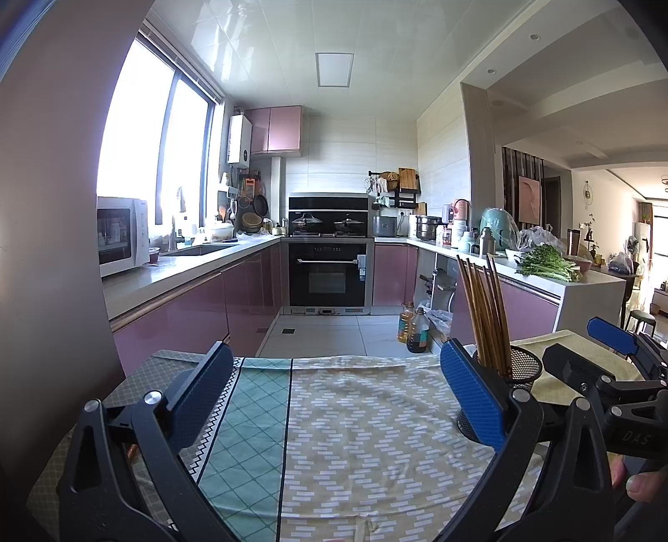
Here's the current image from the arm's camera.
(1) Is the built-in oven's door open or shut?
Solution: The built-in oven's door is shut.
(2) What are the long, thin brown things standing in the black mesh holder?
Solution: They look like wooden chopsticks.
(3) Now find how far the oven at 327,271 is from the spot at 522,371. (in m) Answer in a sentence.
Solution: The real-world distance between the spot at 522,371 and the oven at 327,271 is approximately 2.31 meters.
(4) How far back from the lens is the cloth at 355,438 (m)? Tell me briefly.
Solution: The scene depth at the cloth at 355,438 is 0.25 meters.
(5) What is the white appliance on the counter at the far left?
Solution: A microwave oven.
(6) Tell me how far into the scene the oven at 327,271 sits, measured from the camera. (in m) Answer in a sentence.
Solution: The image puts the oven at 327,271 at a depth of 2.51 meters.
